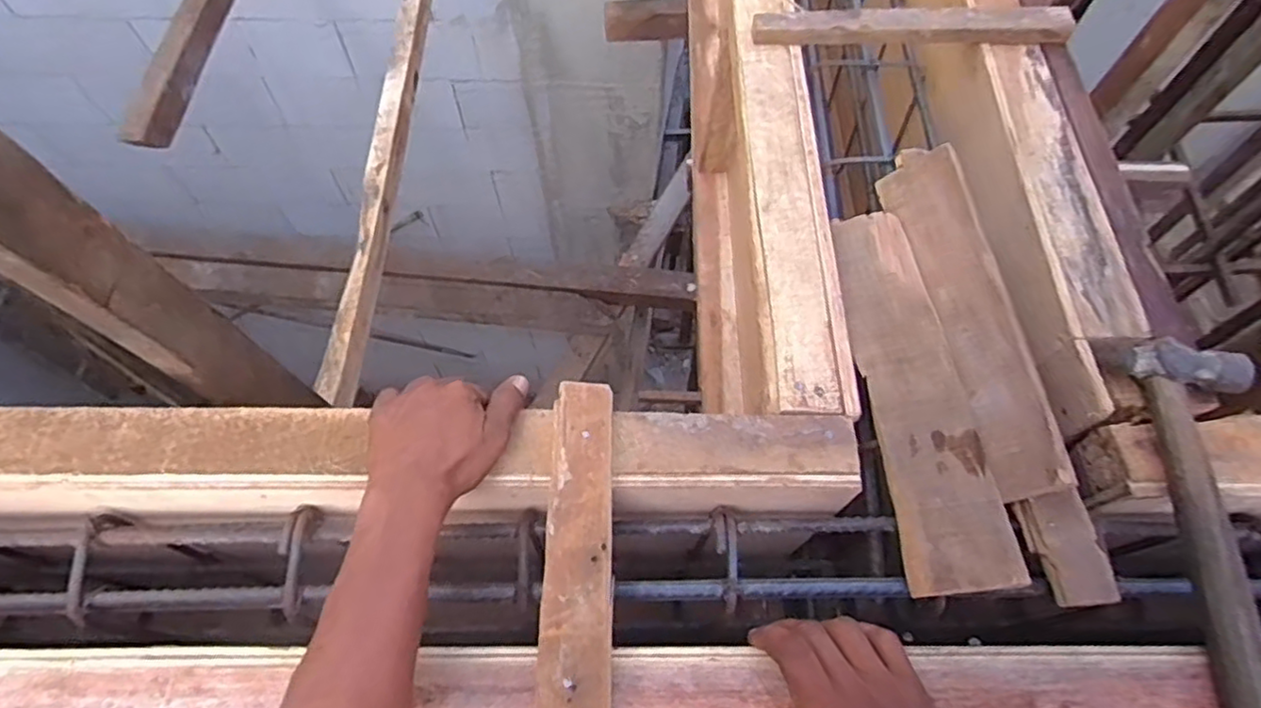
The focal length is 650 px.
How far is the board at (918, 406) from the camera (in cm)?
55.2
